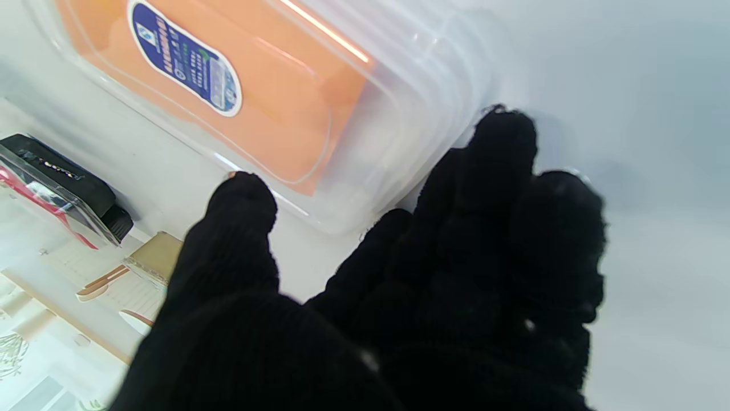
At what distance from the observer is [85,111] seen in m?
0.243

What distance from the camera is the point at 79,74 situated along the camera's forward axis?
0.207 m

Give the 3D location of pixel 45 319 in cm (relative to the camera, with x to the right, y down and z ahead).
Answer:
(-59.7, 21.8, 57.0)

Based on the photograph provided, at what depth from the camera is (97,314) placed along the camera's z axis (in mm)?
592

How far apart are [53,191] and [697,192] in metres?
0.542

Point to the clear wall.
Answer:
[365, 188]

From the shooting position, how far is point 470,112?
0.361 ft

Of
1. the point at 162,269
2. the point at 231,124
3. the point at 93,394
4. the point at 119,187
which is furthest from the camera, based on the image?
the point at 93,394

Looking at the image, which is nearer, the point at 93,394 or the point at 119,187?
the point at 119,187

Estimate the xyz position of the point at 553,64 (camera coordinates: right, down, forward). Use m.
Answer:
(0.053, -0.039, 0.087)

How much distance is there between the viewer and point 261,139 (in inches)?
6.83

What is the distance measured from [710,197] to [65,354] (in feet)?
2.732

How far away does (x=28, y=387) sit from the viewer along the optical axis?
508mm

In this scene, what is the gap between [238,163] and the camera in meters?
0.201

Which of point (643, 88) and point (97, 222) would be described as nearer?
point (643, 88)

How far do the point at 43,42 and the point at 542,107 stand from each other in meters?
0.291

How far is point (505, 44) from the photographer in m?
0.091

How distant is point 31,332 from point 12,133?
1.337 feet
